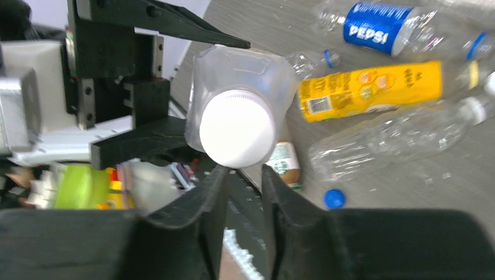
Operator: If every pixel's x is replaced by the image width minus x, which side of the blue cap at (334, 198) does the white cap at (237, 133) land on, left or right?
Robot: Right.
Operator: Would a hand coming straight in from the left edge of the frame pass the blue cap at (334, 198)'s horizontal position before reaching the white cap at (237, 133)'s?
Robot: No.
